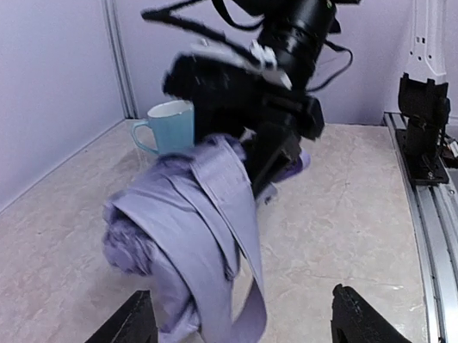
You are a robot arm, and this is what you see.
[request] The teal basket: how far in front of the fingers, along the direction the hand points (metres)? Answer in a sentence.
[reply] No teal basket in view, so I can't say.
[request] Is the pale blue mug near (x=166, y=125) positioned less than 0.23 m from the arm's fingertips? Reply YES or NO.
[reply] NO
